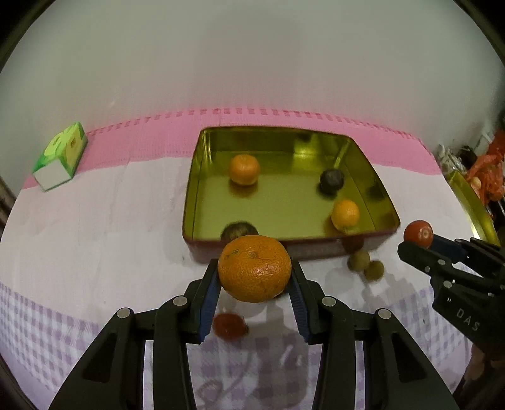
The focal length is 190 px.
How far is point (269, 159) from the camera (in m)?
0.29
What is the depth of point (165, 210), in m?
0.22
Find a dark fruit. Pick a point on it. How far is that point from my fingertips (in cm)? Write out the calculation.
Where the fingertips would meet: at (252, 264), depth ≈ 13.1 cm
Dark fruit: at (332, 178), depth ≈ 24.7 cm
Forward = object depth − fingertip depth = 24.7 − 13.1 = 11.6 cm
Right of the fingertips ≈ 10.8 cm
Down from the fingertips ≈ -8.2 cm
Distance = √(forward² + right² + down²) = √(11.6² + 10.8² + (-8.2)²) = 17.8 cm
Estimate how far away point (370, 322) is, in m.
0.06
